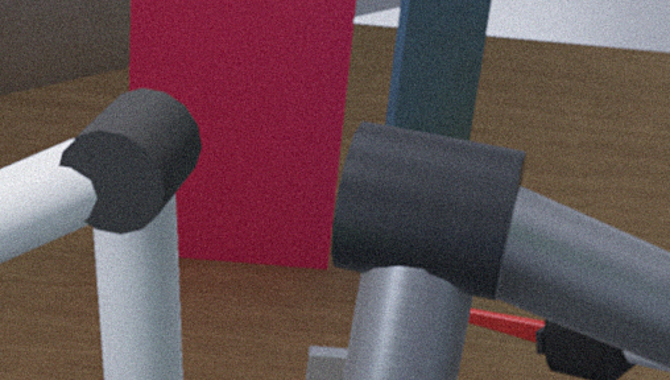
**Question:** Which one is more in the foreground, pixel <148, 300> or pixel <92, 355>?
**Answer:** Pixel <148, 300>

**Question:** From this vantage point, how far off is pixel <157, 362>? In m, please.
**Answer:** About 0.741 m

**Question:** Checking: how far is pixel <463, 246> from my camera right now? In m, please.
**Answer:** About 0.725 m

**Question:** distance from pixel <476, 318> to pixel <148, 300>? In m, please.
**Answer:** About 0.383 m

